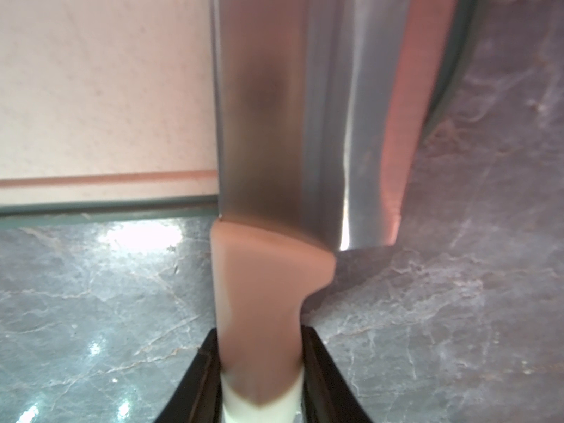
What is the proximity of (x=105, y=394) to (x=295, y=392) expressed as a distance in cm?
9.8

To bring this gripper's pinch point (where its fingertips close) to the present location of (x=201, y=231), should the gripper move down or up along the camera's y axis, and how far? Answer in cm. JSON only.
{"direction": "up", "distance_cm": 4.3}

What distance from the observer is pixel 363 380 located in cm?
12.9

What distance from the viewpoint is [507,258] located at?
10.1 centimetres

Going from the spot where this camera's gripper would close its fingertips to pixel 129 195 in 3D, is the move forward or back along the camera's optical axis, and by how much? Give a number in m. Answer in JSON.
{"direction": "back", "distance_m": 0.028}

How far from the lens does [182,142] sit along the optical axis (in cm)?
6.2

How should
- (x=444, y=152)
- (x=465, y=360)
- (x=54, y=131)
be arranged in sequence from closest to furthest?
(x=54, y=131) → (x=444, y=152) → (x=465, y=360)

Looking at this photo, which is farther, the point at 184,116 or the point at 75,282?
the point at 75,282

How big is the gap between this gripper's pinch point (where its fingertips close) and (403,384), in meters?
0.091

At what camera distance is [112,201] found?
0.222ft

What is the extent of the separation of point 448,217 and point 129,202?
106mm

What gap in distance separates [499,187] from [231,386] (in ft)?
0.352

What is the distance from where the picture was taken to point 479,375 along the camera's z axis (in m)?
0.139

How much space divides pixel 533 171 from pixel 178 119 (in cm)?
11.1

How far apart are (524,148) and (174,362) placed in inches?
5.94

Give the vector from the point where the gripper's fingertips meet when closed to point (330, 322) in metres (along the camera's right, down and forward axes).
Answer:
(0.029, -0.005, 0.010)

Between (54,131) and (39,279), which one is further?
(39,279)

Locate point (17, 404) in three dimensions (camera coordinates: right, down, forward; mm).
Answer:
(-130, 89, 105)

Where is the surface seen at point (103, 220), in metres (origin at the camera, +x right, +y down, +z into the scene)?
(-0.057, 0.003, 0.070)

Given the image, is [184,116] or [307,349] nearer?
[184,116]

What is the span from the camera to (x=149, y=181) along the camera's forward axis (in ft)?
0.218

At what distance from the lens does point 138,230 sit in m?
0.074

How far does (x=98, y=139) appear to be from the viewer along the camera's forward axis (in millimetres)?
58

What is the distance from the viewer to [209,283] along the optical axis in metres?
0.088

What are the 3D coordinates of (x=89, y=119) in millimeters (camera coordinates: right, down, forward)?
(-49, -22, 56)

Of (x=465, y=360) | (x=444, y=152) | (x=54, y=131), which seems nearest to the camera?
(x=54, y=131)
